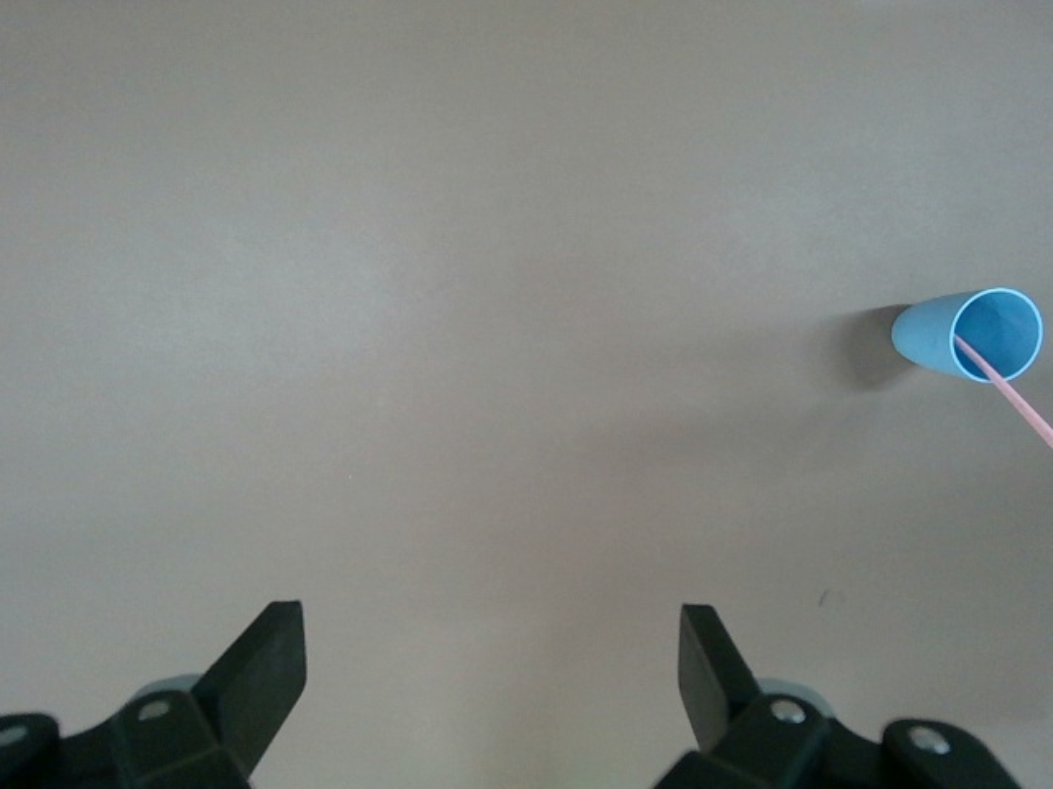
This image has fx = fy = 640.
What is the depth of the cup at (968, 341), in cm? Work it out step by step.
Actual size ≈ 7.5 cm
Edges: (961, 292), (974, 380)
Size in pixels = √((974 - 961)² + (380 - 292)²) = 89 px
Depth = focal length × actual size / size in pixels = 640 × 7.5 / 89 = 53.9 cm
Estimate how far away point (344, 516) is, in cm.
62.8
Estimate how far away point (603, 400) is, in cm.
61.9
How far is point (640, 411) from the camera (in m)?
0.622
